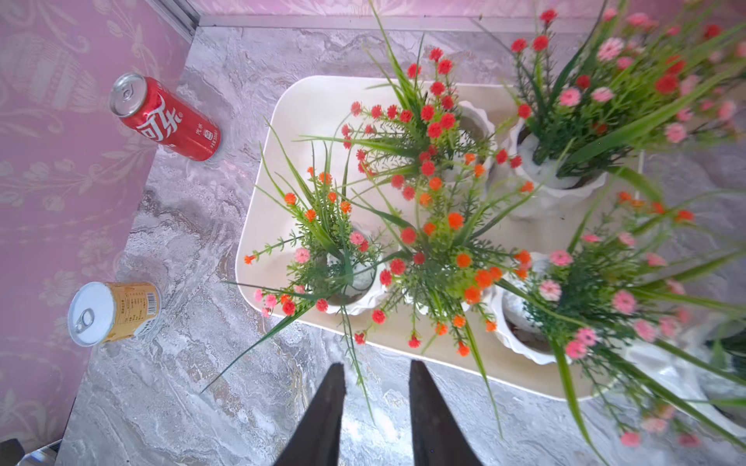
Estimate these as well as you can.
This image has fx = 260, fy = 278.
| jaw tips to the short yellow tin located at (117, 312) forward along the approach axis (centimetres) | 18.6 |
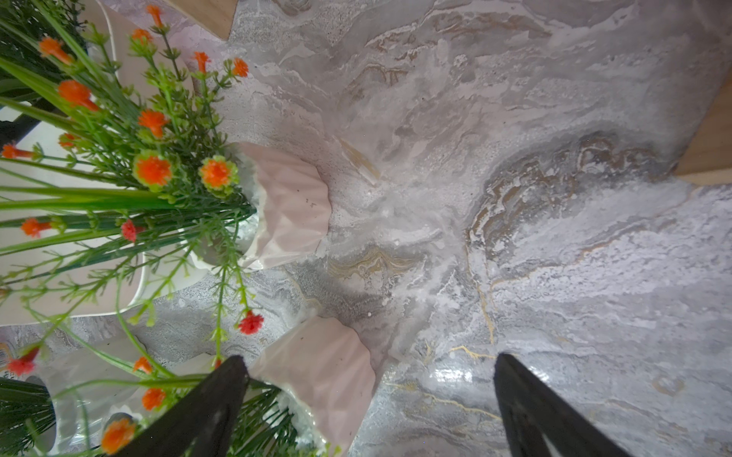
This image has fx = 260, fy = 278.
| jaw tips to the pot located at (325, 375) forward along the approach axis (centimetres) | 4.9 |
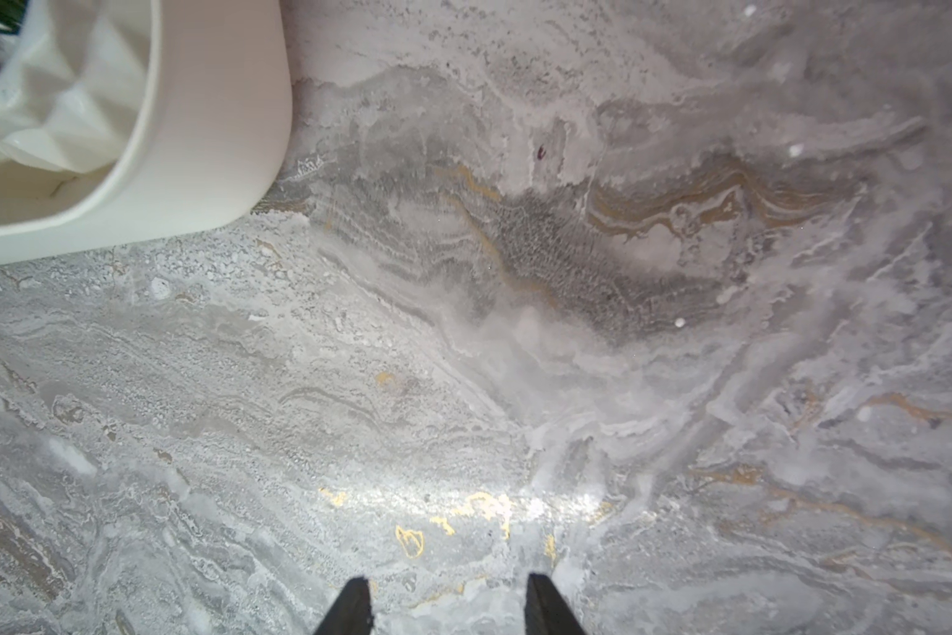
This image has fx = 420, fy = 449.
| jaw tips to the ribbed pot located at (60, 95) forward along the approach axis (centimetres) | 6.5 |
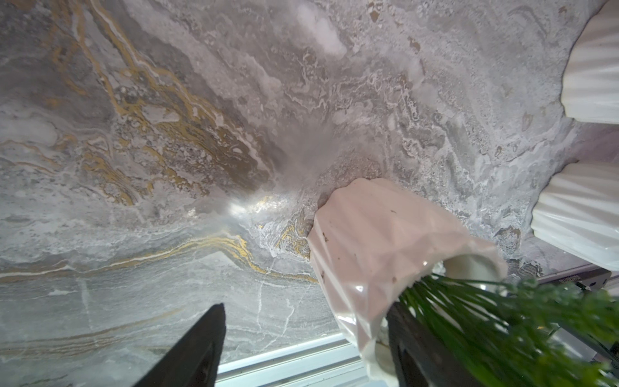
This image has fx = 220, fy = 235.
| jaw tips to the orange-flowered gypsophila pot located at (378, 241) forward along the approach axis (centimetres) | 2.0 |
